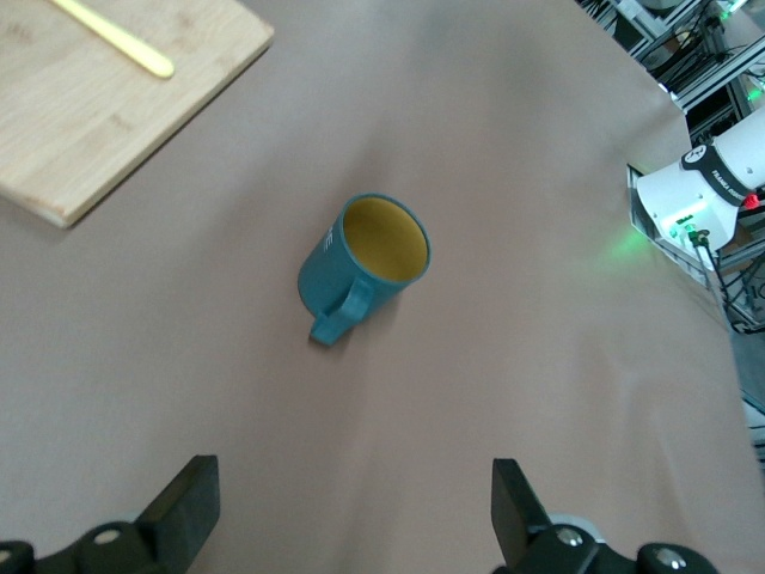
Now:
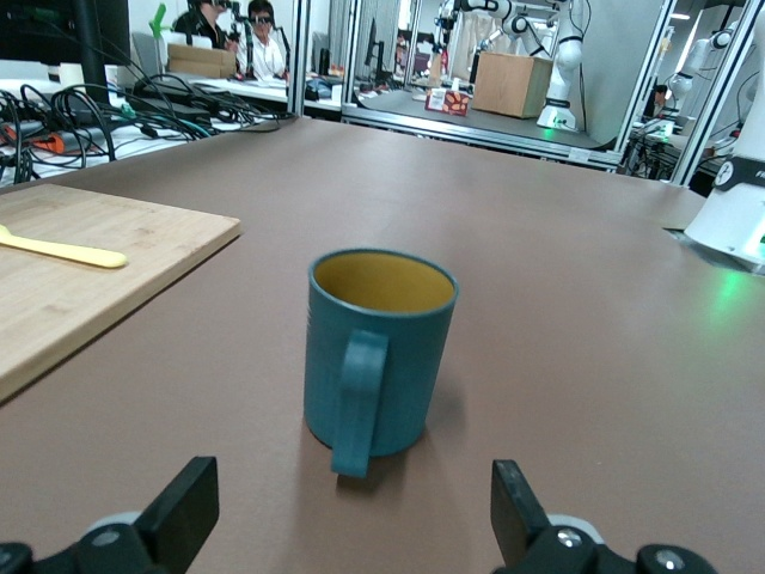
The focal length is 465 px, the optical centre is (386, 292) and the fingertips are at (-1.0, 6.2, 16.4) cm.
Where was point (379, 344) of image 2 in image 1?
[367, 295]
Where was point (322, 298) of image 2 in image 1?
[343, 246]
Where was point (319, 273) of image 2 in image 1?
[346, 211]
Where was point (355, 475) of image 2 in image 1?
[325, 343]
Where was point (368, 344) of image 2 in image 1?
[360, 295]
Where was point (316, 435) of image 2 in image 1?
[303, 301]
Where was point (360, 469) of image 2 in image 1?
[329, 342]
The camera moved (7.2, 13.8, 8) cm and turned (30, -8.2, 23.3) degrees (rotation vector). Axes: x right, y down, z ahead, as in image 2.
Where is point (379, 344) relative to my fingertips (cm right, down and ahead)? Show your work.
Same point in image 1: (367, 295)
Lens distortion: small
Without the rotation = (367, 295) rotated by (-30, 8.2, -23.3) degrees = (495, 552)
Disparity in y = 552 − 344 = 208 px
Pixels from centre = 552 − 292 = 260 px
Depth = (focal length × move down − pixels from centre × move ahead) ÷ disparity = (465 × 13.8 − 260 × 8) ÷ 208 = (6417 − 2080) ÷ 208 = 4337 ÷ 208 = 20.9 cm
Right of the camera = (x − centre x) × depth ÷ focal length = (379 − 386) × 20.9 ÷ 465 = -0.3 cm
Down from the camera = (y − centre y) × depth ÷ focal length = (344 − 292) × 20.9 ÷ 465 = 2.3 cm
Offset = (right, down, depth) − fingertips = (-0.3, 2.3, 20.9) − (-1.0, 6.2, 16.4) = (0.7, -3.9, 4.5) cm
Would closing now pinch that exact spot? no
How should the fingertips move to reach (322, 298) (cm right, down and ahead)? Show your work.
Same point in image 1: (343, 246)
Lens distortion: small
Without the rotation = (343, 246) rotated by (-30, 8.2, -23.3) degrees = (446, 504)
Disparity in y = 504 − 298 = 206 px
Pixels from centre = 504 − 292 = 212 px
Depth = (focal length × move down − pixels from centre × move ahead) ÷ disparity = (465 × 13.8 − 212 × 8) ÷ 206 = (6417 − 1696) ÷ 206 = 4721 ÷ 206 = 22.9 cm
Right of the camera = (x − centre x) × depth ÷ focal length = (322 − 386) × 22.9 ÷ 465 = -3.2 cm
Down from the camera = (y − centre y) × depth ÷ focal length = (298 − 292) × 22.9 ÷ 465 = 0.3 cm
Offset = (right, down, depth) − fingertips = (-3.2, 0.3, 22.9) − (-1.0, 6.2, 16.4) = (-2.2, -5.9, 6.5) cm
Would closing now pinch that exact spot? no
